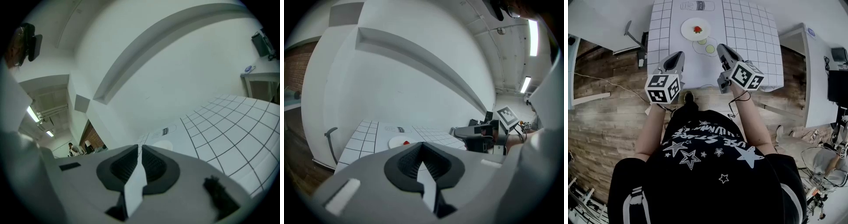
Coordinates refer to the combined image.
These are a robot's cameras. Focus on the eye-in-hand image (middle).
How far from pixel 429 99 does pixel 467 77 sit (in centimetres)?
63.5

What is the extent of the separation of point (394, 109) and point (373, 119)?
0.633 feet

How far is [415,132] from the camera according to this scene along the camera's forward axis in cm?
48.1

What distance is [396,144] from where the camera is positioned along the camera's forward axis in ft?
0.96

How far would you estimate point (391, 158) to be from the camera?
58 millimetres

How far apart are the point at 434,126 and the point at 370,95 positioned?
2.422 ft

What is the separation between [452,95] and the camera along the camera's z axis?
33.09 inches

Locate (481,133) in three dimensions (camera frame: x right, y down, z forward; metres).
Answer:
(0.149, 0.058, 0.136)

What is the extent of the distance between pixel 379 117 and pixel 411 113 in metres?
0.29

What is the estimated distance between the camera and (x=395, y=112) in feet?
1.83

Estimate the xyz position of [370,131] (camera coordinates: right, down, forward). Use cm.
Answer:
(-30.5, 11.2, 31.2)

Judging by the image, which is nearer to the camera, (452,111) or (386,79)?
(386,79)

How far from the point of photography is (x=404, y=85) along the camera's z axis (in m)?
0.55

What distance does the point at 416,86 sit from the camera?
596 mm

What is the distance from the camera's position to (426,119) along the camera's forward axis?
72.4cm

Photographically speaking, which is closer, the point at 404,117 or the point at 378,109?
the point at 378,109
